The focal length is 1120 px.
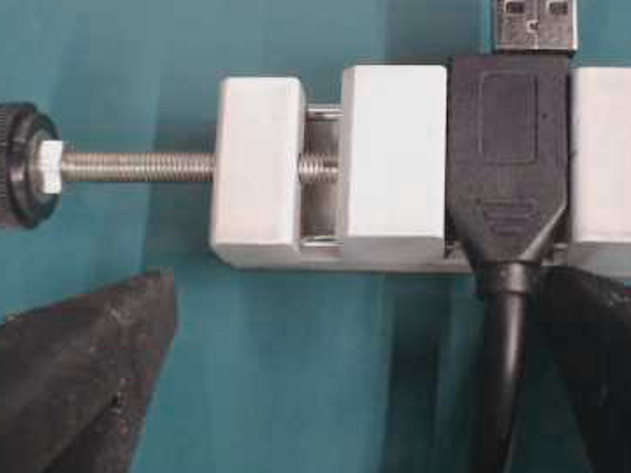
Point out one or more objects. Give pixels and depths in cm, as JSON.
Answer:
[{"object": "knobbed screw", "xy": [9, 162], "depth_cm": 15.3}]

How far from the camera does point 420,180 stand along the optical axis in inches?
5.76

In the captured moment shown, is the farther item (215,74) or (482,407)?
(215,74)

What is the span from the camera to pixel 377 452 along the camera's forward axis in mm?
165

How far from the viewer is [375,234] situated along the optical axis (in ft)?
0.48

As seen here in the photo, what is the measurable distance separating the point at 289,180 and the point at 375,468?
0.04 meters

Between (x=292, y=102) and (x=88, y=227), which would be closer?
(x=292, y=102)

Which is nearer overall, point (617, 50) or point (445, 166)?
point (445, 166)

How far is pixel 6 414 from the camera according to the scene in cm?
10.4

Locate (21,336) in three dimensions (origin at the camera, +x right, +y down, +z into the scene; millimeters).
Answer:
(-33, 11, 125)

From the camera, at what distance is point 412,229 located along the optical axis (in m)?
0.14

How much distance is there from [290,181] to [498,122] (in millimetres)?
29

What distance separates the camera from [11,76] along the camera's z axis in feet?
0.61

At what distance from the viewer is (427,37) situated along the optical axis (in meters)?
0.18

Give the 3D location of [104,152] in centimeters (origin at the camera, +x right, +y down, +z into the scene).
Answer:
(-3.1, -1.2, 16.2)

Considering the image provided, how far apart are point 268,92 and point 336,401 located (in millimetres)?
47

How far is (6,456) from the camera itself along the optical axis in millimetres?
105

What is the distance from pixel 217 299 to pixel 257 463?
0.084 ft
